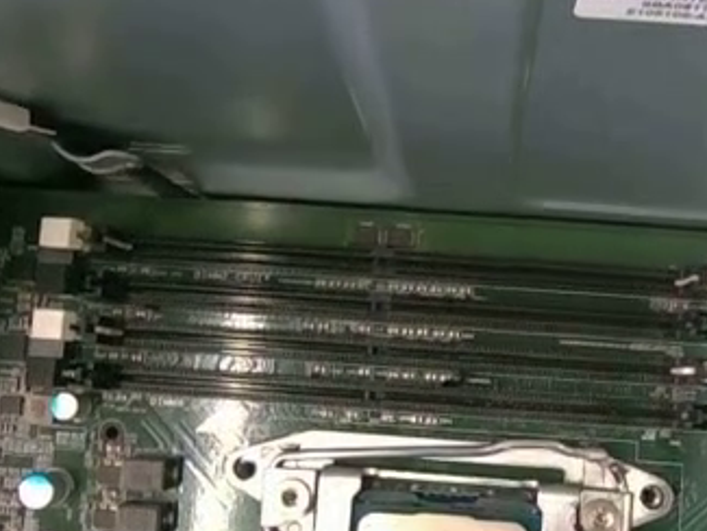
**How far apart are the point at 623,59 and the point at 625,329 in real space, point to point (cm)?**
9.3 centimetres.

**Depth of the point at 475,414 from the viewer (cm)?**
19.5 centimetres.

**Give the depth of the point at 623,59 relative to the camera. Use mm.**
114 millimetres.

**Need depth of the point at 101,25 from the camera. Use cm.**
12.7 centimetres.

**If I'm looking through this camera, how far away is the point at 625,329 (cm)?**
19.3 centimetres.

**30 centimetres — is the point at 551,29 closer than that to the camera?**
Yes.

